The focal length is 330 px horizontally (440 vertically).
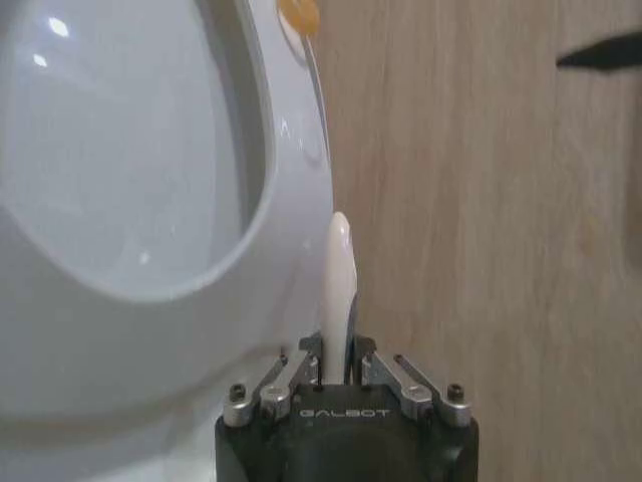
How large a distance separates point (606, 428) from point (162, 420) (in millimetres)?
547

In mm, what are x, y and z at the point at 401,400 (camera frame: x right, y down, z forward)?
(30, 45, 127)

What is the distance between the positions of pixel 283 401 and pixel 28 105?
261mm

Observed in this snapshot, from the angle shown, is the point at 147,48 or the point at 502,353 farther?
the point at 502,353

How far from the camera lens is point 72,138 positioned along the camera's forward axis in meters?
0.257

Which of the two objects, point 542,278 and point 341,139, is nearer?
point 542,278

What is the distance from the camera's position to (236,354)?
281 millimetres

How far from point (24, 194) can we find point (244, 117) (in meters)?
0.187

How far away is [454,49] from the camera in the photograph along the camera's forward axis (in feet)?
2.042

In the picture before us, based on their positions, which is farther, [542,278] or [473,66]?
[473,66]

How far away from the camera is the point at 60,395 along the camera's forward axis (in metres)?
0.191

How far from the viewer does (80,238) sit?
25.3cm

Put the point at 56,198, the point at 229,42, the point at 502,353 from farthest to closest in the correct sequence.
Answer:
the point at 502,353
the point at 229,42
the point at 56,198

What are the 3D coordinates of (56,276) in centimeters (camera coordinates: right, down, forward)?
(-14.6, 1.3, 17.7)

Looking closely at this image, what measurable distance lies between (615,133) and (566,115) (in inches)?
2.51

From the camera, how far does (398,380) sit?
0.443 ft

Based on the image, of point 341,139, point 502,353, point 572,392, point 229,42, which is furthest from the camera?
point 341,139

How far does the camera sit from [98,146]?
270 millimetres

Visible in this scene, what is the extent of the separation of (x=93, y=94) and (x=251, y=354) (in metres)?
0.212

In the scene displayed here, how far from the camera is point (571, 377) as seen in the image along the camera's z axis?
46.7cm

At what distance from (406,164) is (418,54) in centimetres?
17.2

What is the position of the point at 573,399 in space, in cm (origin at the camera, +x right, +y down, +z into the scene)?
(35.5, 16.6, 46.4)

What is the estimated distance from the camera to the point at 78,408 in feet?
0.660
